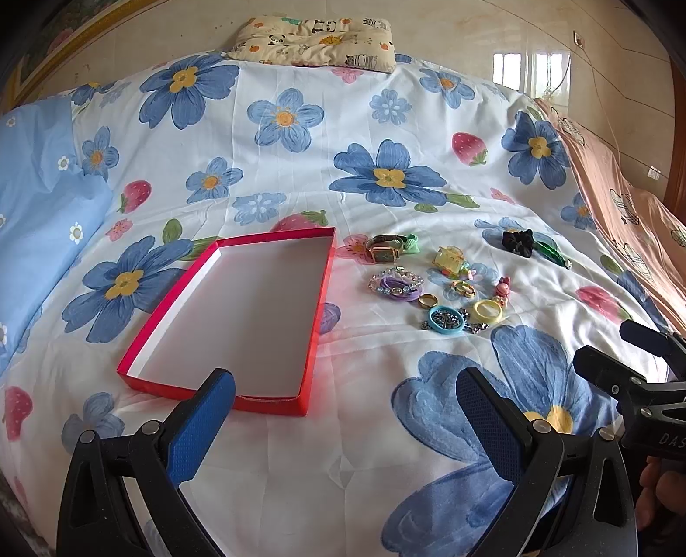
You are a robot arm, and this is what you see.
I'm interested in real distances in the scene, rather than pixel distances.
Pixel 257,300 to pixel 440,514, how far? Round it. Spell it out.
Twenty-nine centimetres

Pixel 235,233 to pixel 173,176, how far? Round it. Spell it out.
Twenty-nine centimetres

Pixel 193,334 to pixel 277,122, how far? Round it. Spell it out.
Fifty-one centimetres

